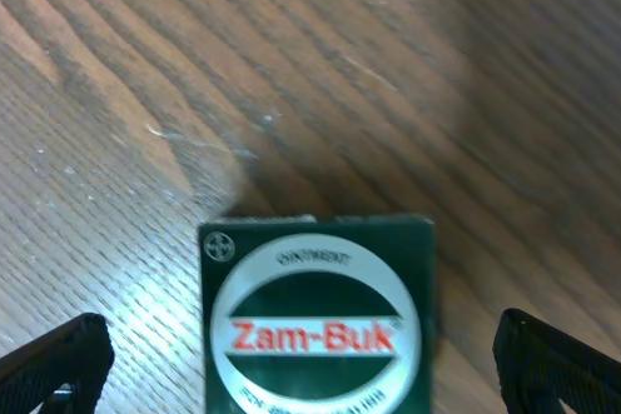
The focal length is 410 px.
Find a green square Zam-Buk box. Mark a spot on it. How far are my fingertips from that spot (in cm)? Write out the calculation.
Where the fingertips would meet: pixel (288, 333), depth ≈ 9.5 cm
Green square Zam-Buk box: pixel (318, 288), depth ≈ 10.9 cm
Forward = object depth - fingertip depth = 10.9 - 9.5 = 1.4 cm
Right of the fingertips ≈ 0.8 cm
Down from the fingertips ≈ -0.7 cm
Distance = √(forward² + right² + down²) = √(1.4² + 0.8² + (-0.7)²) = 1.8 cm
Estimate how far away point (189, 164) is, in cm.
13.7
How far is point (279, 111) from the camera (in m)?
0.135
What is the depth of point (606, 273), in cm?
13.0
